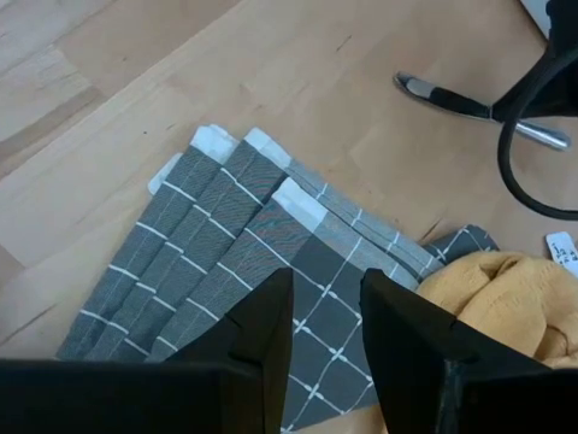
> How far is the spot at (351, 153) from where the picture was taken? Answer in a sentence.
Judging by eye, the spot at (351, 153) is 0.318 m from the camera.
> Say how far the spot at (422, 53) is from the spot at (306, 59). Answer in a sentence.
The spot at (422, 53) and the spot at (306, 59) are 0.118 m apart.
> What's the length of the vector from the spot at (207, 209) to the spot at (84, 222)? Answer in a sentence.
The segment joining the spot at (207, 209) and the spot at (84, 222) has a length of 0.077 m.
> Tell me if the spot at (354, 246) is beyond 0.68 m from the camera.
no
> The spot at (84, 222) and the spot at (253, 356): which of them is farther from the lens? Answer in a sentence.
Between the spot at (84, 222) and the spot at (253, 356), the object deeper in the scene is the spot at (84, 222).
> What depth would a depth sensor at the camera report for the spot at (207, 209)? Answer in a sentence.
The range from the camera to the spot at (207, 209) is 0.264 m.
